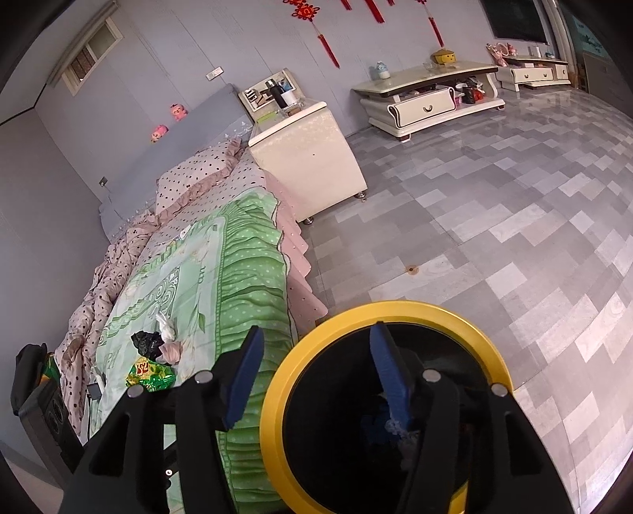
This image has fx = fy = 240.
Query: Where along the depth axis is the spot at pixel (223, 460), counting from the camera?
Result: ~24.6 centimetres
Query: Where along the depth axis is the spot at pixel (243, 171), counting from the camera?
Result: ~123.0 centimetres
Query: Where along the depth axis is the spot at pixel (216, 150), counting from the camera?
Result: ~151.9 centimetres
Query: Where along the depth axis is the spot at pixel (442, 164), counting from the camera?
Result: ~125.2 centimetres
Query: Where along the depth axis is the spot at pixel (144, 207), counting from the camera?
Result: ~181.8 centimetres
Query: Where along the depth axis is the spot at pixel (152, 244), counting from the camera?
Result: ~141.0 centimetres
